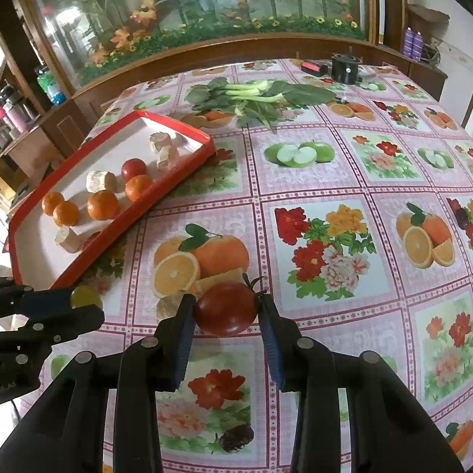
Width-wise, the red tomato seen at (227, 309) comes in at three centimetres.
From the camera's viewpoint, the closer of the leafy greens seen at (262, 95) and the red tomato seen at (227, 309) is the red tomato.
